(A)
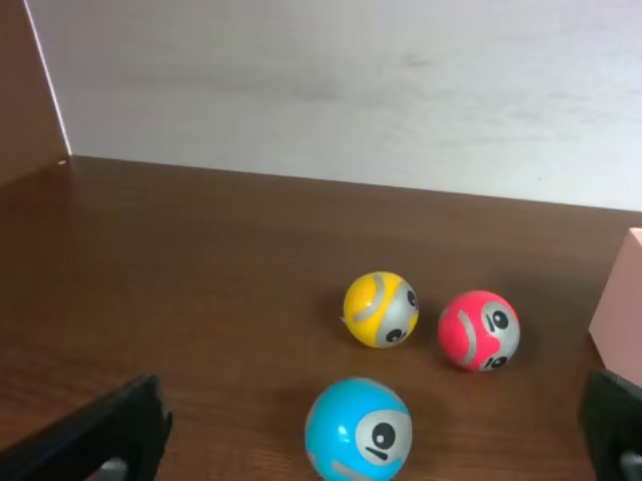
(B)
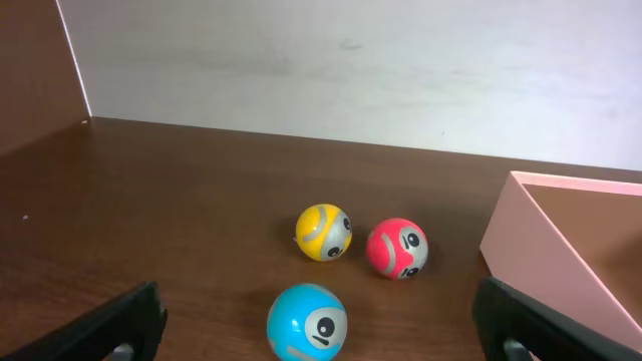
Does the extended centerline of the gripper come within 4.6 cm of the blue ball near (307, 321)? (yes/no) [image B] No
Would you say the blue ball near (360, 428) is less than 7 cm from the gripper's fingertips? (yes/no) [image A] No
